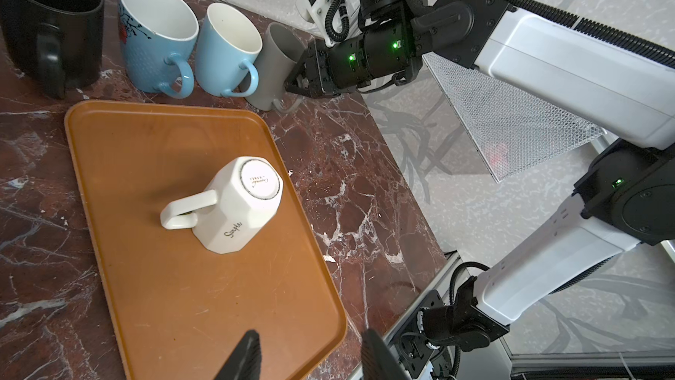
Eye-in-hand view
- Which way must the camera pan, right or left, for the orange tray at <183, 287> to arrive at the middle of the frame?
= left
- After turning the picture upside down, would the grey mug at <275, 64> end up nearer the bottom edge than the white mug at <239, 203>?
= yes
